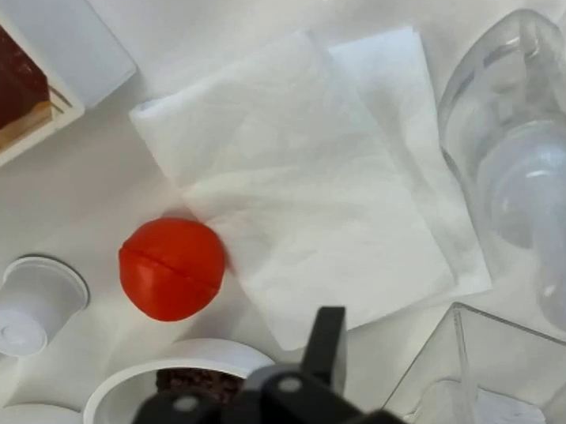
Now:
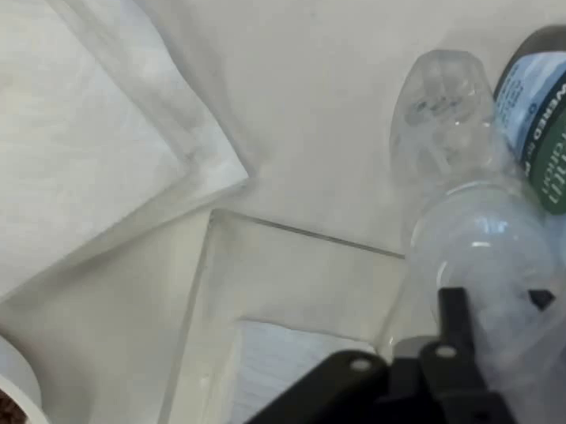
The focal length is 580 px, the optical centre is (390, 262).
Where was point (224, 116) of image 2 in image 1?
[485, 244]
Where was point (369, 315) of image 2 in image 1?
[545, 387]
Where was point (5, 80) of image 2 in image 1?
[353, 215]
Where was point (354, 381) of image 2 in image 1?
on the gripper
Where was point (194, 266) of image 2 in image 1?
[427, 338]
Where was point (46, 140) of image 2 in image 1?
[366, 253]
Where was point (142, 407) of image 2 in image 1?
out of view
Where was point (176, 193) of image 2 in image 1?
[438, 293]
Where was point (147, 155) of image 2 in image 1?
[432, 271]
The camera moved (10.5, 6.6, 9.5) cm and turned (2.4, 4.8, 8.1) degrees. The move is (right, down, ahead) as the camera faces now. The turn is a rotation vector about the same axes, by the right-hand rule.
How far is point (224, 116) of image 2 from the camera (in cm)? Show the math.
In image 1: (485, 244)
Lens distortion: small
With the camera's turn undone = (485, 244) rotated by (-2.4, -4.8, -8.1) degrees = (434, 259)
Shift in x = 434 − 224 = 210 px
Pixels from centre = 434 − 390 = 44 px
Depth = (focal length × move right − pixels from centre × move ahead) ÷ shift = (580 × 10.5 − 44 × 9.5) ÷ 210 = (6090 − 418) ÷ 210 = 5672 ÷ 210 = 27.0 cm
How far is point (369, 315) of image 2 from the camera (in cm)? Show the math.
In image 1: (545, 387)
Lens distortion: small
With the camera's turn undone = (545, 387) rotated by (-2.4, -4.8, -8.1) degrees = (513, 390)
Shift in x = 513 − 369 = 144 px
Pixels from centre = 513 − 390 = 123 px
Depth = (focal length × move right − pixels from centre × move ahead) ÷ shift = (580 × 10.5 − 123 × 9.5) ÷ 144 = (6090 − 1168.5) ÷ 144 = 4921.5 ÷ 144 = 34.2 cm
